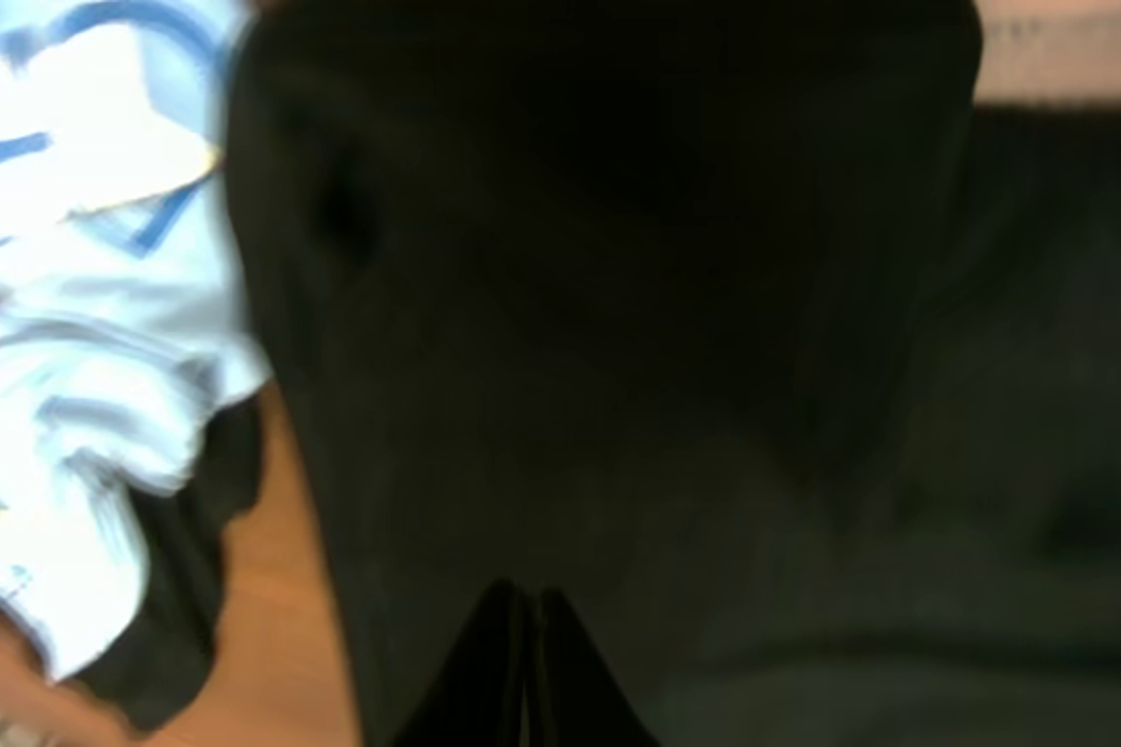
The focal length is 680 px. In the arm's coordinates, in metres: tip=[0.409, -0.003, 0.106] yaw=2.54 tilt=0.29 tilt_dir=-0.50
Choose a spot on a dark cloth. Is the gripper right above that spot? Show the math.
Dark cloth: pixel (723, 314)
Where the gripper would land: (643, 316)
Error right in the picture ≈ 0.022 m
Error up in the picture ≈ 0.003 m
Picture right, in the arm's axes = (cos(yaw), sin(yaw)) = (cos(2.54), sin(2.54)) = (-0.824, 0.566)
Picture up, in the arm's axes = (-sin(yaw), cos(yaw)) = (-0.566, -0.824)
Move = error right × picture right + error up × picture up = 0.022 × (-0.824, 0.566) + 0.003 × (-0.566, -0.824) = (-0.020, 0.010) m
Target = tip + move = (0.409, -0.003) + (-0.020, 0.010) = (0.389, 0.007) m
Distance to move = √((-0.020)² + 0.010²) = 0.022 m
Lined up (within 0.02 m)? 0.022 ≥ 0.02, so no
